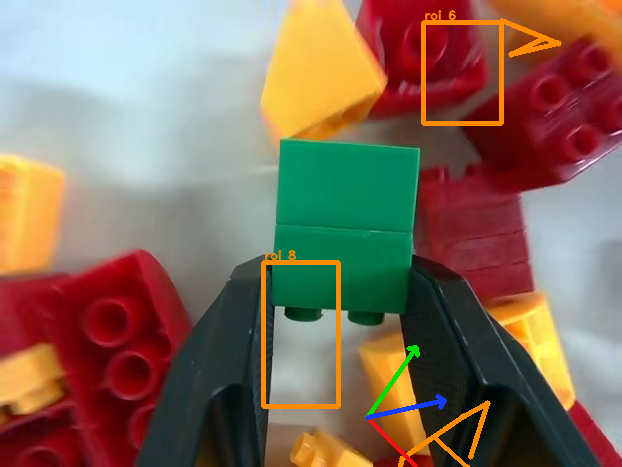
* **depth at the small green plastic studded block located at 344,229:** 90 mm.
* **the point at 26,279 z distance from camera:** 104 mm.
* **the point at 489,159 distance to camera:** 113 mm.
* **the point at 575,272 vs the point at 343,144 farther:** The point at 575,272.
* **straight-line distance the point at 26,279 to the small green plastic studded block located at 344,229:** 88 mm.
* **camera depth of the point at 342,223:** 90 mm.
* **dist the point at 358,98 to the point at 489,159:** 45 mm.
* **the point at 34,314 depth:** 101 mm.
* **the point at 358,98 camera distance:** 97 mm.
